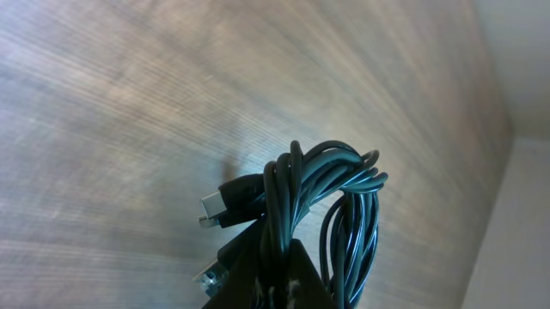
Prompt: Now determine: point column 306, row 139 or point column 335, row 160, which is farther from the camera? Format: JSON
Response: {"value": "point column 306, row 139"}

Prompt: Give me the range from the camera to point column 302, row 75. Give it in centimetres. Format: JSON
Response: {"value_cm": 24.7}

Prompt: What depth does the camera see point column 229, row 139 at, in centimetres? Format: JSON
Response: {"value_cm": 21.3}

Prompt: Nearer to camera: point column 140, row 171, or point column 369, row 101? Format: JSON
Response: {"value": "point column 140, row 171"}

